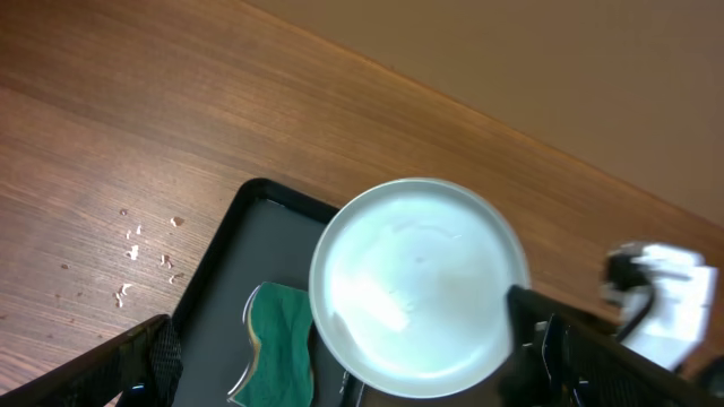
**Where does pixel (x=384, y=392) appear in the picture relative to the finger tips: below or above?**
Below

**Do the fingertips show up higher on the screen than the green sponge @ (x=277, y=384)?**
Yes

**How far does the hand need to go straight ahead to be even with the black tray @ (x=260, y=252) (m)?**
Around 0.266 m

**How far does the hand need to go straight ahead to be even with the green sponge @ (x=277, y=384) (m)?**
Around 0.156 m

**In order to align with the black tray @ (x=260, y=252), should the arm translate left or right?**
Left

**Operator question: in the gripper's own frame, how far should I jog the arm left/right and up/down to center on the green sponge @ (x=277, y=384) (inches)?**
Left: 3.0 in, down: 8.8 in

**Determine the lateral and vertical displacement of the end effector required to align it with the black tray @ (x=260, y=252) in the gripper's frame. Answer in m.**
Left: 0.111 m, down: 0.152 m

